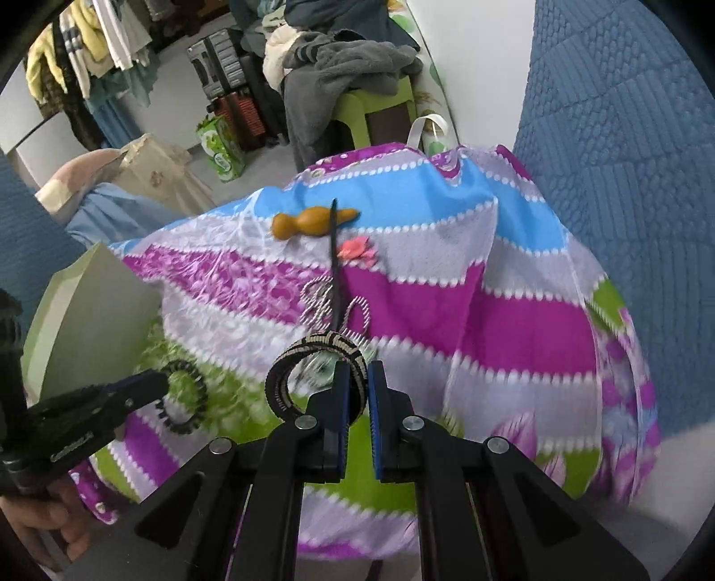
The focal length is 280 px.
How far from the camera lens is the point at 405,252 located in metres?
0.235

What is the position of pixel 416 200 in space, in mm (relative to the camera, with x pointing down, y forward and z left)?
(-89, 238, -56)

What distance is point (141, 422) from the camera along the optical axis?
0.593 ft

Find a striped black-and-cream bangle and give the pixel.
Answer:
(309,371)

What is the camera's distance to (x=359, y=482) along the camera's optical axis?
13.9cm

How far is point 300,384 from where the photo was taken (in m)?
0.188

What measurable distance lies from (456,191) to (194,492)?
239 millimetres

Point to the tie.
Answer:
(186, 396)

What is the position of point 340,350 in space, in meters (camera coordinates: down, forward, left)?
(0.023, 0.120, 0.006)

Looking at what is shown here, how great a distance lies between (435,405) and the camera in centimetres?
15.5

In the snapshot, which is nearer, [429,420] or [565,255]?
[429,420]

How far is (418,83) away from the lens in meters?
0.553

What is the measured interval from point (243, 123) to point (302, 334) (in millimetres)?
1602

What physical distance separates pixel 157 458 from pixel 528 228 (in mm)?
394

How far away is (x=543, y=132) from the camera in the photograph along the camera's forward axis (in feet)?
0.627

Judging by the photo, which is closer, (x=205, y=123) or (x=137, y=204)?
(x=137, y=204)

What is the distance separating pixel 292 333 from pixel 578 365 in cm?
21.7

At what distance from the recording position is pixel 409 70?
19.88 inches

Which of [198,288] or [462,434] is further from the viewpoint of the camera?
[198,288]
